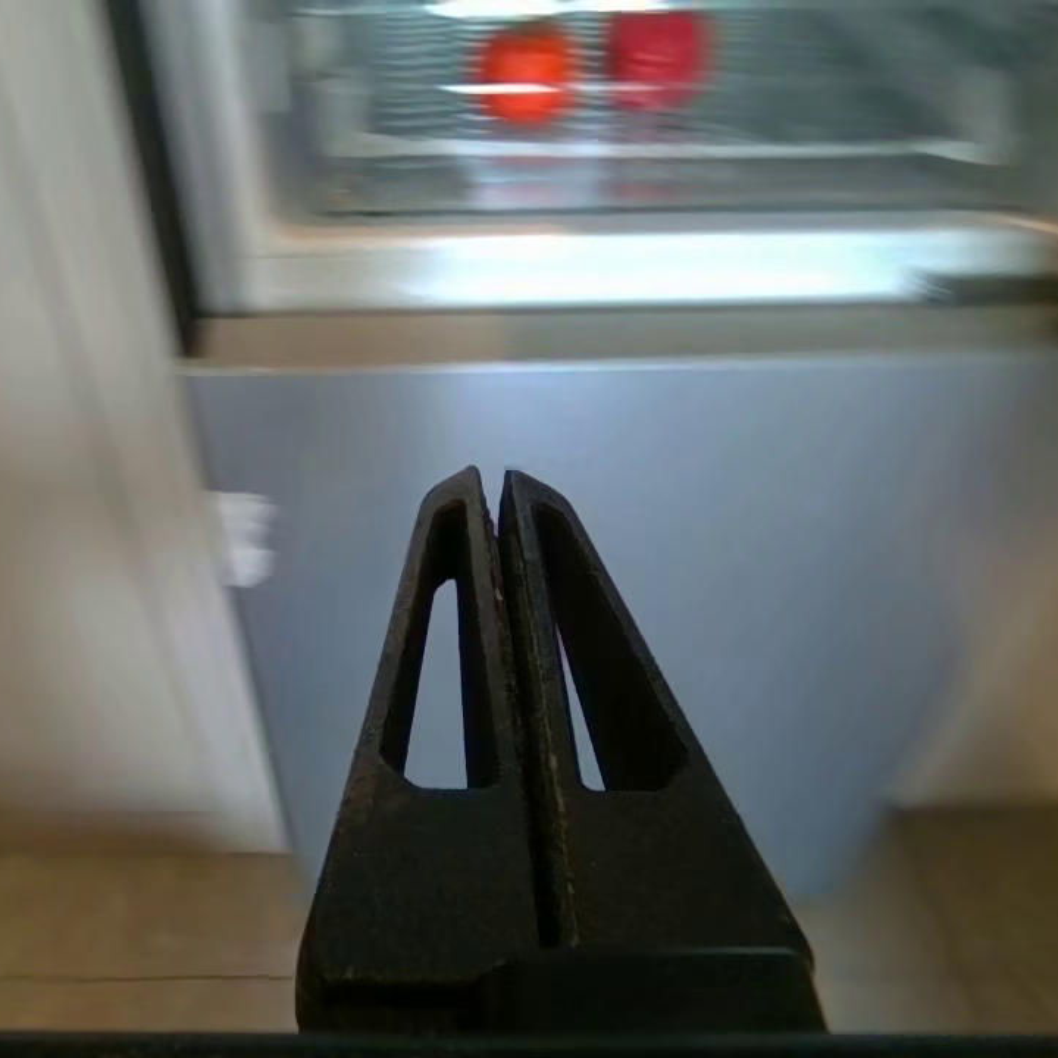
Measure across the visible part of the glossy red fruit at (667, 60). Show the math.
True span ≈ 6.7 cm
Edges: (607, 60), (709, 60)
Apparent span = 709 - 607 = 102 px
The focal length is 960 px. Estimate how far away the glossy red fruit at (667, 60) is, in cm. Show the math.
Depth = focal length * true span / apparent span = 960 * 6.7 / 102 = 63.1 cm
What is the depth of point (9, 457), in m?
0.75
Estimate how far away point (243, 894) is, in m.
1.18
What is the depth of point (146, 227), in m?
0.62
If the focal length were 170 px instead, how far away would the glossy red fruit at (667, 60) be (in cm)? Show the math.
Depth = focal length * true span / apparent span = 170 * 6.7 / 102 = 11.2 cm
